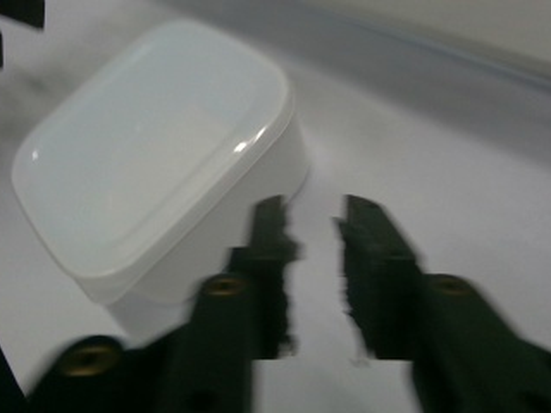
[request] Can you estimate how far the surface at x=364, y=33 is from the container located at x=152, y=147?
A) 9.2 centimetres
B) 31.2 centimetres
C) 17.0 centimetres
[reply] C)
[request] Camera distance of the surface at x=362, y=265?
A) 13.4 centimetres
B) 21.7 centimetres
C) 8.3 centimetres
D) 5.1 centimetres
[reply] C)
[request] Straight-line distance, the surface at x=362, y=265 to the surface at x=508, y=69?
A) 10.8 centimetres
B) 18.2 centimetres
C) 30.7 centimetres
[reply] B)
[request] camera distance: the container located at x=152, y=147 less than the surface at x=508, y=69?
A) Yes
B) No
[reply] A)
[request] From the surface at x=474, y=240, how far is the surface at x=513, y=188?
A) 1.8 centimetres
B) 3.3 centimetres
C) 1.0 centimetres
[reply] B)
